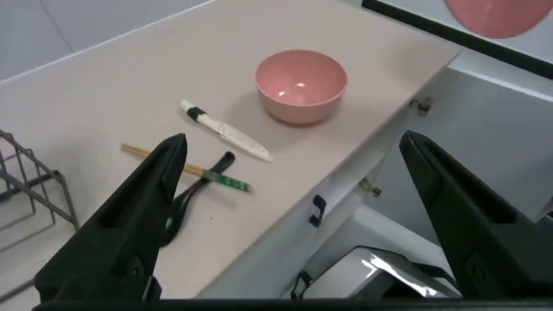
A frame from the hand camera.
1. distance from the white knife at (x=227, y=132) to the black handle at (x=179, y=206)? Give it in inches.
Straight line: 6.0 in.
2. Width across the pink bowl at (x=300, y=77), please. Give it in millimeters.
I'd say 145 mm.
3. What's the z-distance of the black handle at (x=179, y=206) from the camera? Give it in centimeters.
I'd estimate 36.4 cm.
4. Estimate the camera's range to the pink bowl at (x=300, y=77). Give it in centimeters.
It's roughly 52.9 cm from the lens.
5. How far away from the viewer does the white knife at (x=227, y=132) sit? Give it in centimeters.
Close to 46.5 cm.
